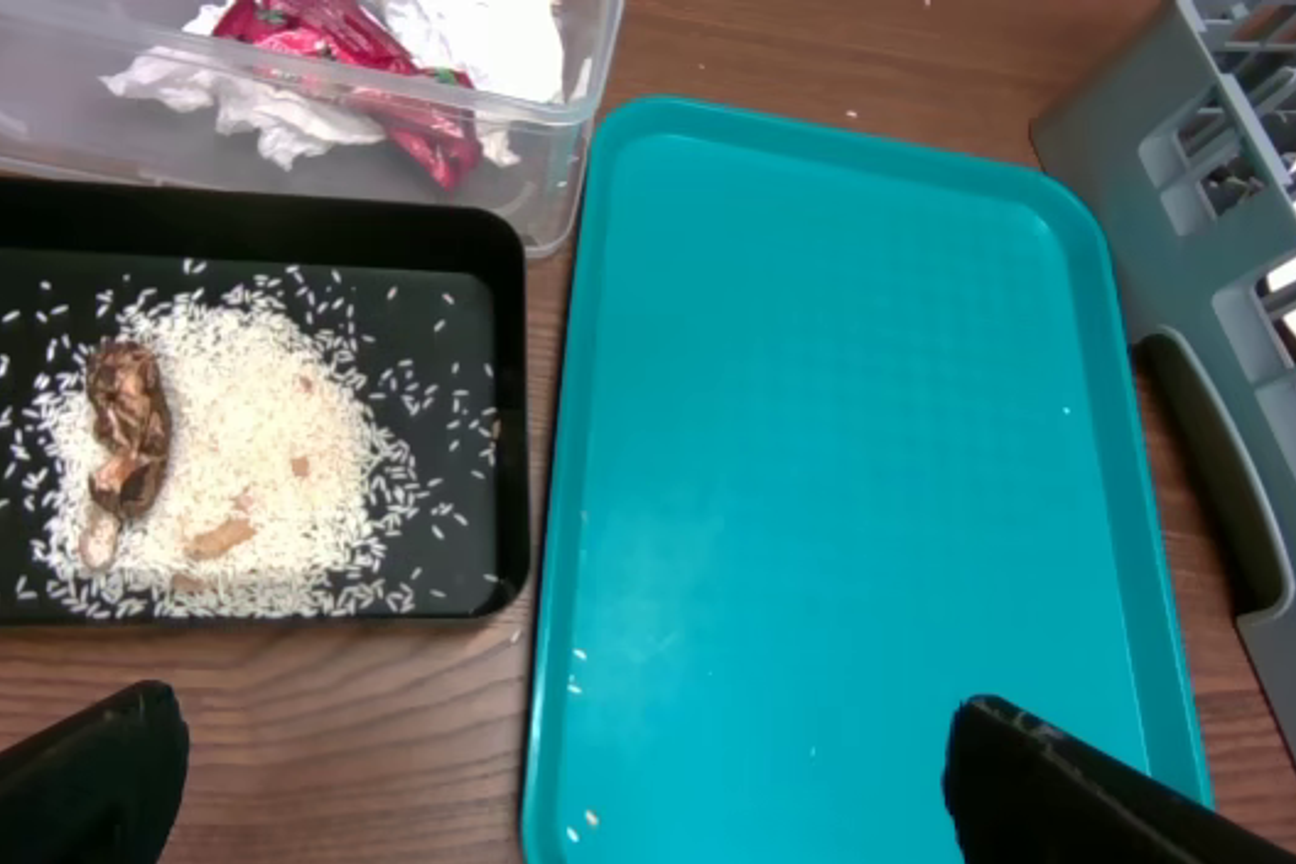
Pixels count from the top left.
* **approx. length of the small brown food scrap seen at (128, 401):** 73 mm
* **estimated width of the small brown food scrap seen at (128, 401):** 31 mm
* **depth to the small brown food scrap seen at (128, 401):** 317 mm
